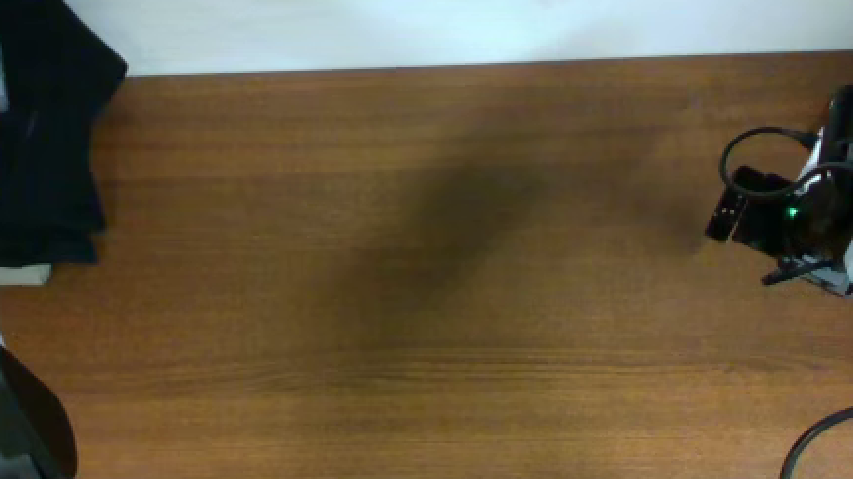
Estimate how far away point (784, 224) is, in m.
0.764
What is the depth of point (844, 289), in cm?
81.2
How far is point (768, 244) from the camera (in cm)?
79.2
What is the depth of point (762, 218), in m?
0.791
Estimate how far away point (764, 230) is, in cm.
79.2
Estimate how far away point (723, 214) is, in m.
0.816
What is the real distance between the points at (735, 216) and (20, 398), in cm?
61.1
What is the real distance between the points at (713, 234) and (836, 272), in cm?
10.8
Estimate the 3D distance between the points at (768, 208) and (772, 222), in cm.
1.3
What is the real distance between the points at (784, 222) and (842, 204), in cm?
14.4
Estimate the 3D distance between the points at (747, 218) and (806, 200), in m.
0.056
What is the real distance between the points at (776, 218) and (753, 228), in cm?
2.1
